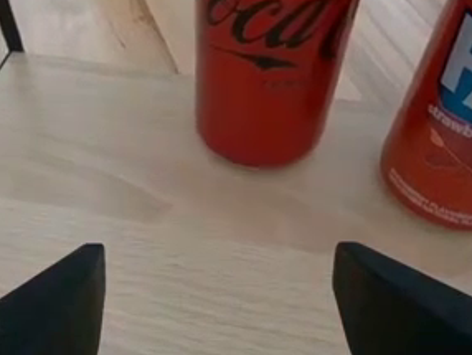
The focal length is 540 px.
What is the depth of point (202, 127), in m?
0.272
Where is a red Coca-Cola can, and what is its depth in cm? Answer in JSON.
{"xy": [281, 17], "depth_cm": 19.4}
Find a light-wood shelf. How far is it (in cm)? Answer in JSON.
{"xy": [146, 266], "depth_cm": 23.2}
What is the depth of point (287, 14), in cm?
19.2
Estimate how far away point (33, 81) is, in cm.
30.8
